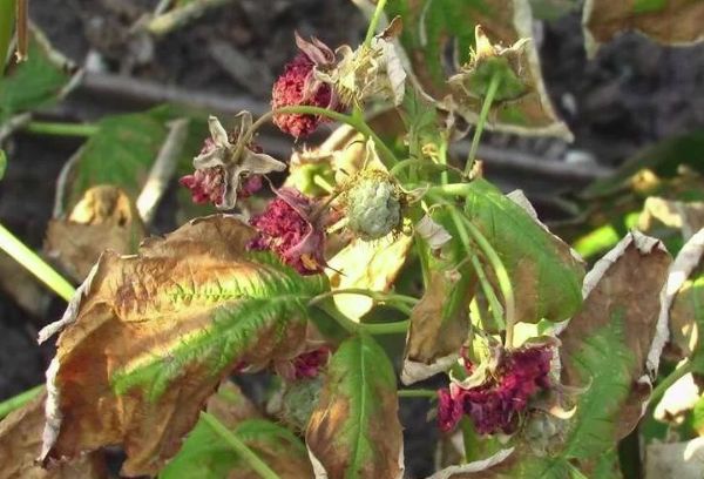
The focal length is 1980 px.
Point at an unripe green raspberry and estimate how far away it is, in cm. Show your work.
Position in the image: (373, 206)
Opposite edges: (373, 238), (376, 171)
Size in pixels = √((376 − 373)² + (238 − 171)²) = 67 px
Physical size ≈ 1.1 cm
Depth = focal length × physical size ÷ size in pixels = 1980 × 1.1 ÷ 67 = 32.5 cm
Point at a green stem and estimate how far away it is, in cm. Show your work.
Position in the image: (499, 277)
Opposite edges: (462, 215), (512, 346)
Size in pixels = √((512 − 462)² + (346 − 215)²) = 140 px
Physical size ≈ 2.3 cm
Depth = focal length × physical size ÷ size in pixels = 1980 × 2.3 ÷ 140 = 32.5 cm
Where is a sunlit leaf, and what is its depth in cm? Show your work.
Position in the image: (167, 339)
Opposite edges: (42, 454), (272, 257)
Size in pixels = √((272 − 42)² + (454 − 257)²) = 303 px
Physical size ≈ 5.2 cm
Depth = focal length × physical size ÷ size in pixels = 1980 × 5.2 ÷ 303 = 34.0 cm
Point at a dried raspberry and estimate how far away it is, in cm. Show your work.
Position in the image: (499, 392)
Opposite edges: (441, 429), (552, 357)
Size in pixels = √((552 − 441)² + (429 − 357)²) = 132 px
Physical size ≈ 2.1 cm
Depth = focal length × physical size ÷ size in pixels = 1980 × 2.1 ÷ 132 = 31.5 cm
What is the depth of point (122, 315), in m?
0.34
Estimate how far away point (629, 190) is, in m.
0.50
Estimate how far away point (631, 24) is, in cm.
41.5
